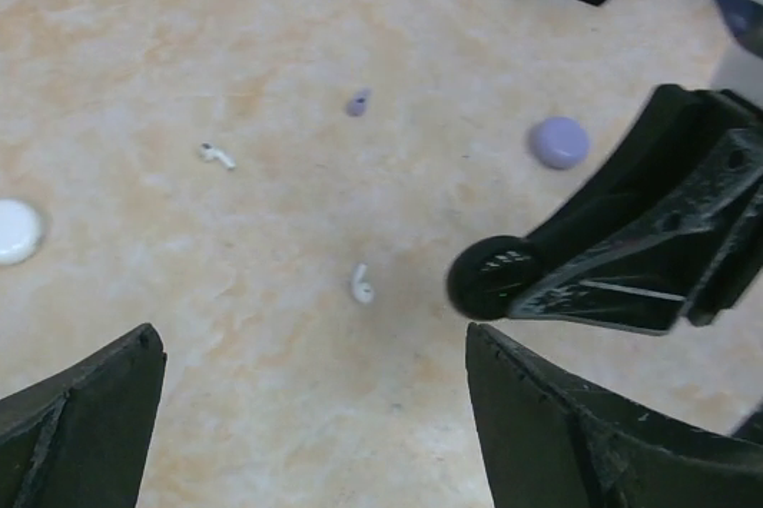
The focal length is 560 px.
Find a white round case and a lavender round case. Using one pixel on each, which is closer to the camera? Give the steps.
White round case: at (5, 232), depth ≈ 39.1 cm
Lavender round case: at (559, 142), depth ≈ 49.4 cm
Compare the depths: 39.1 < 49.4
Closer to the camera: white round case
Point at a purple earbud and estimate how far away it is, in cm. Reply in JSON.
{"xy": [357, 103], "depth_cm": 49.0}
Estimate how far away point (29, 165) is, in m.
0.432
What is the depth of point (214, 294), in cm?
41.6
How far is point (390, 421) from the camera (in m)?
0.401
